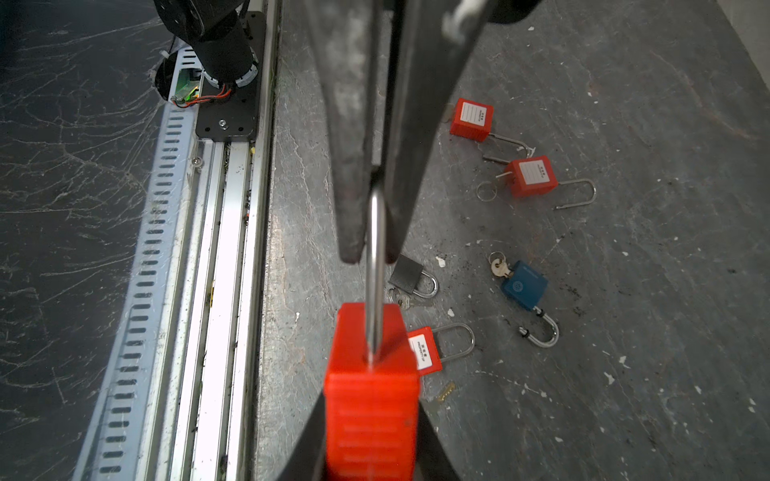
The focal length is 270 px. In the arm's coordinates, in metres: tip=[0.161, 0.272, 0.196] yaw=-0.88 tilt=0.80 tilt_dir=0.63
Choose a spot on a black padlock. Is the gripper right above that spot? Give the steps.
Black padlock: pixel (406, 273)
Spot straight below the gripper: (365, 395)
Gap right in the image: about 0.053 m
Gap up in the image: about 0.078 m
Image right, in the arm's axes = (cos(yaw), sin(yaw)) = (cos(-0.88), sin(-0.88)) = (0.637, -0.771)
Image up, in the arm's axes = (-sin(yaw), cos(yaw)) = (0.771, 0.637)
Move = gap right * image right + gap up * image up = 0.053 * (0.637, -0.771) + 0.078 * (0.771, 0.637) = (0.094, 0.009) m
Goal = tip + move = (0.161, 0.272) + (0.094, 0.009) = (0.255, 0.281) m
Length of the move = sqrt(0.094^2 + 0.009^2) = 0.094 m
Lined up (within 0.02 m)? 0.094 >= 0.02, so no
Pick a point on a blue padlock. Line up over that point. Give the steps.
Blue padlock: pixel (522, 285)
Spot straight below the gripper: (365, 395)
Gap right in the image: about 0.176 m
Gap up in the image: about 0.066 m
Image right, in the arm's axes = (cos(yaw), sin(yaw)) = (cos(-0.88), sin(-0.88)) = (0.637, -0.771)
Image up, in the arm's axes = (-sin(yaw), cos(yaw)) = (0.771, 0.637)
Move = gap right * image right + gap up * image up = 0.176 * (0.637, -0.771) + 0.066 * (0.771, 0.637) = (0.163, -0.094) m
Goal = tip + move = (0.161, 0.272) + (0.163, -0.094) = (0.324, 0.178) m
Length of the move = sqrt(0.163^2 + (-0.094)^2) = 0.188 m
Lined up before the move (within 0.02 m)? 0.188 >= 0.02, so no
